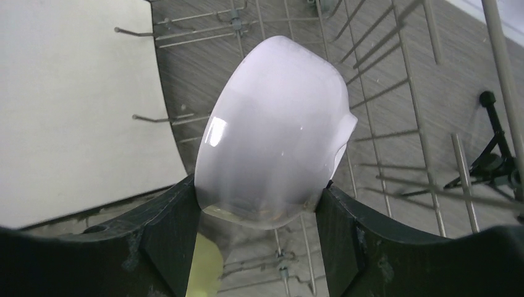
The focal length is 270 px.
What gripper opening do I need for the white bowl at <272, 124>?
6.0cm

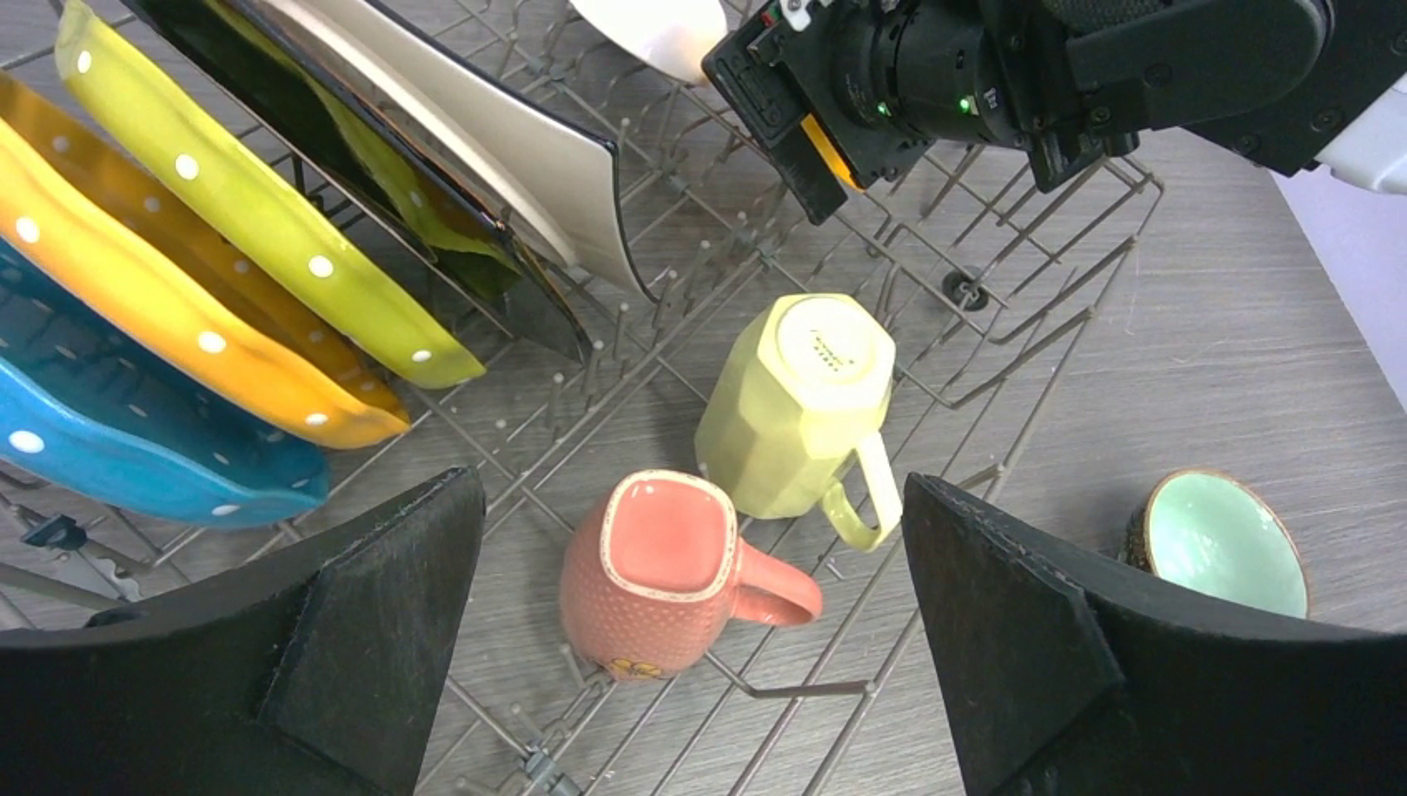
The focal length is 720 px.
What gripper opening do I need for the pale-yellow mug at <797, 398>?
9.2cm

